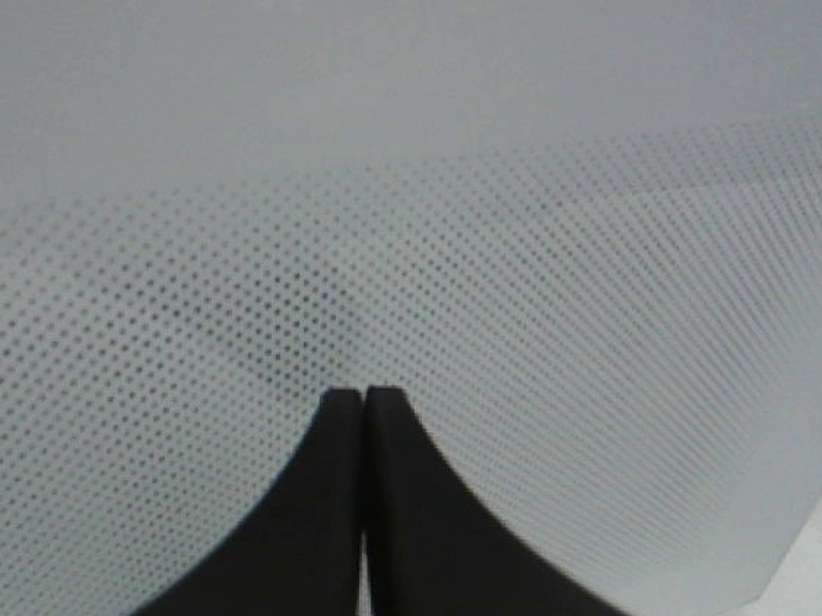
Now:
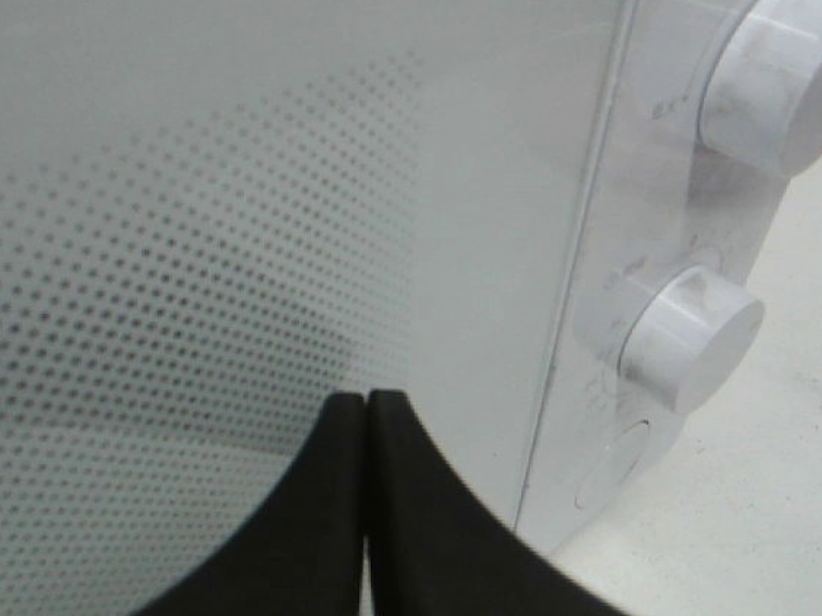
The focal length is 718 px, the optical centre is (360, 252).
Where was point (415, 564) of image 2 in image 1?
on the gripper
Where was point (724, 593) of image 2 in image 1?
out of view
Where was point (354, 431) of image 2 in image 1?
on the gripper
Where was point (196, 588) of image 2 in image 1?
on the gripper
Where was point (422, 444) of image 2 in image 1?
on the gripper
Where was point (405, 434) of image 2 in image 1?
on the gripper
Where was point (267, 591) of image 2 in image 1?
on the gripper
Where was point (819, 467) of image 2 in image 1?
out of view
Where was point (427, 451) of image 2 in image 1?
on the gripper
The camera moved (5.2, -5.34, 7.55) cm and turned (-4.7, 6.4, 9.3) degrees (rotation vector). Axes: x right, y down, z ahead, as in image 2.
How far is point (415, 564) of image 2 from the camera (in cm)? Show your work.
In image 1: it moves with the camera, so can't triangulate
Depth: about 7.0 cm
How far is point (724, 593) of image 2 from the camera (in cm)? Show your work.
In image 1: out of view, so can't triangulate
Depth: about 29.9 cm
